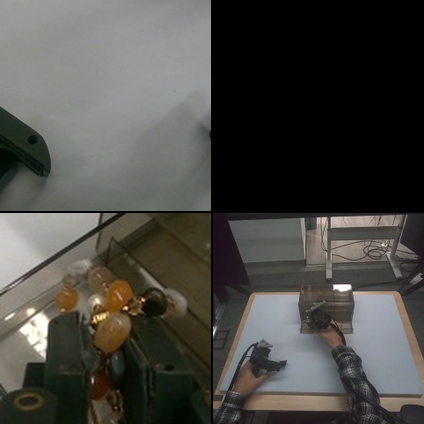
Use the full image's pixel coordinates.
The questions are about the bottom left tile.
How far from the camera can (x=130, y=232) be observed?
0.460 feet

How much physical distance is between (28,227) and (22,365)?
0.066 meters

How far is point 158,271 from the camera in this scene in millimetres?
145

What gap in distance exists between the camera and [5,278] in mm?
150

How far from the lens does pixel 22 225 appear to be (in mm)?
164

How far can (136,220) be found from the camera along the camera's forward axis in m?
0.136

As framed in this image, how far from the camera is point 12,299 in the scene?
0.126 meters

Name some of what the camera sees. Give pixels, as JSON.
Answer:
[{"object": "bead bracelet", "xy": [113, 326]}]

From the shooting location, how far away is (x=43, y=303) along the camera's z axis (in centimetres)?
14.0

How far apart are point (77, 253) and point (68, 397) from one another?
0.070 meters

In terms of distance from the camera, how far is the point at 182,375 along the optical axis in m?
0.074

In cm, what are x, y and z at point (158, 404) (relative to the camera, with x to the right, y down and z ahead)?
(1.0, 1.7, 7.3)

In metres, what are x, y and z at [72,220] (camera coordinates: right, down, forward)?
(-0.016, -0.045, 0.170)
